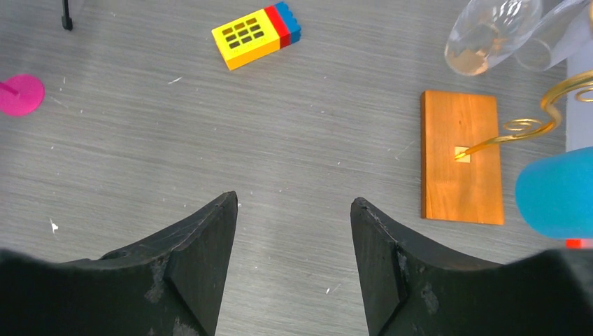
> When handing tools across in bottom-to-top image order, which of the blue cup or the gold curl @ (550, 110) passes over first?
The blue cup.
> Which of left or right would make the claim 'the blue cup isn't on the gripper's ___' the truth, judging by the camera view?
Left.
